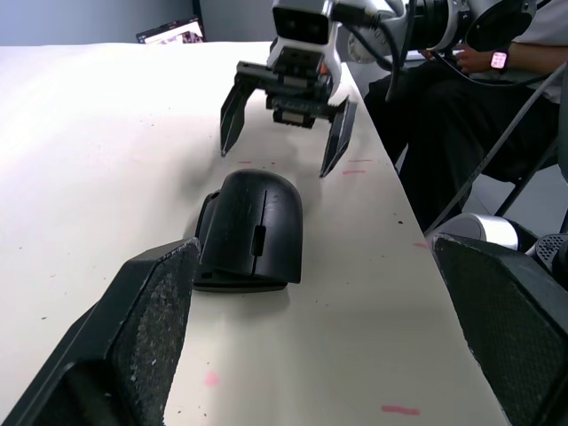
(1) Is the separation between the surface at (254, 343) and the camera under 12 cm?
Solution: no
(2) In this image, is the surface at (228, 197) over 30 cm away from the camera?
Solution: no
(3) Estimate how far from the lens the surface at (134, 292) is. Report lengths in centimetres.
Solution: Depth: 6.5 cm.
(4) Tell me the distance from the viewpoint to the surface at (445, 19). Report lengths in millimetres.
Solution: Around 340 mm.
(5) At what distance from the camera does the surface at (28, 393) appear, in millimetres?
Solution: Looks like 53 mm.
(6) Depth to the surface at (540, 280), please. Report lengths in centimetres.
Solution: It's about 6.7 cm away.
